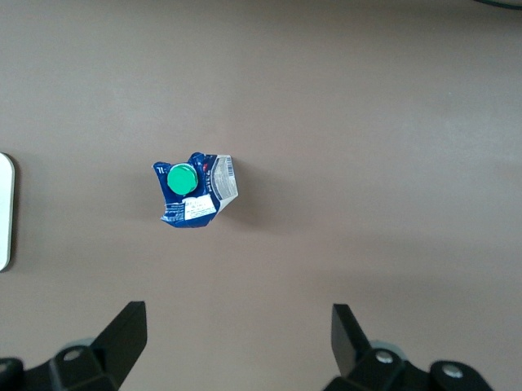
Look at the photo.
<question>What's the actual width across the green cap at (182,177)? (Unit: centimetres) Format: JSON</question>
<answer>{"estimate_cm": 3.4}</answer>
<question>what is distance of the green cap at (182,177) to the camera
(Unit: centimetres) Format: JSON</question>
<answer>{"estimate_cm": 33.9}</answer>
